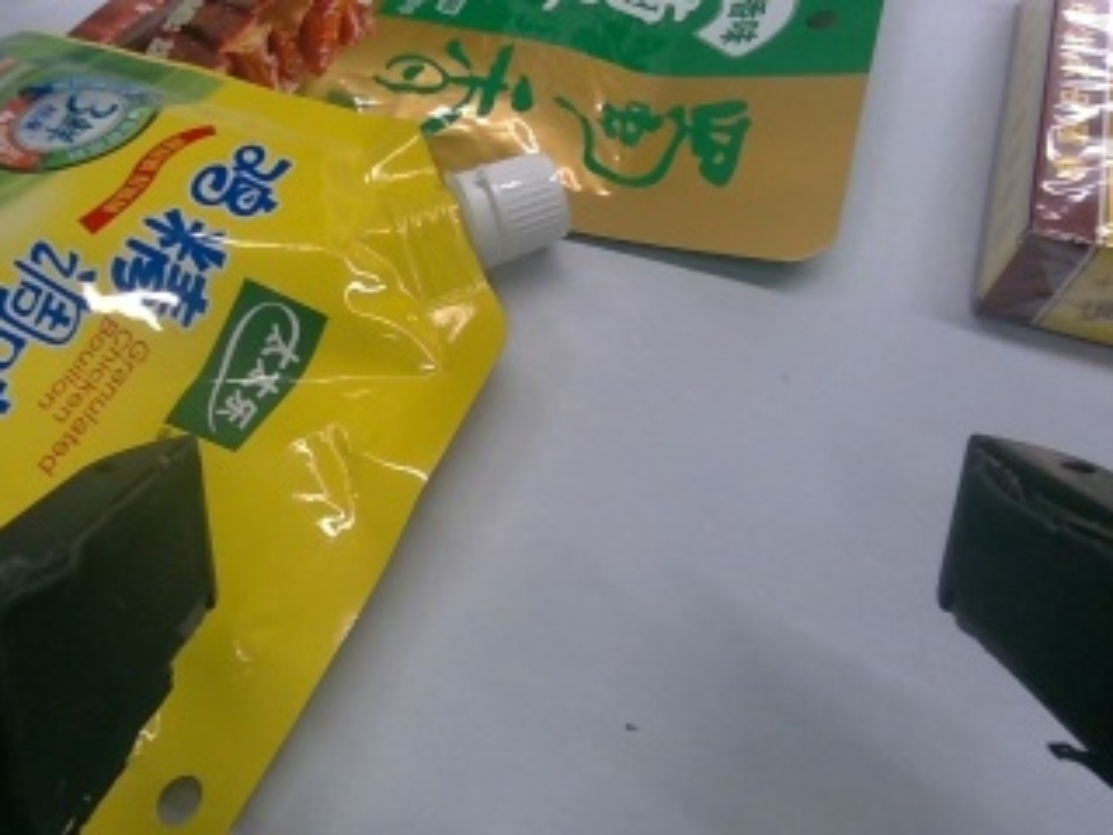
[INFO] true width of the white cap at column 509, row 193: 2 centimetres.
[INFO] estimated 3D distance, the packet at column 119, row 252 to the white cap at column 509, row 193: 8 centimetres.
[INFO] the white cap at column 509, row 193 observed depth: 16 centimetres.
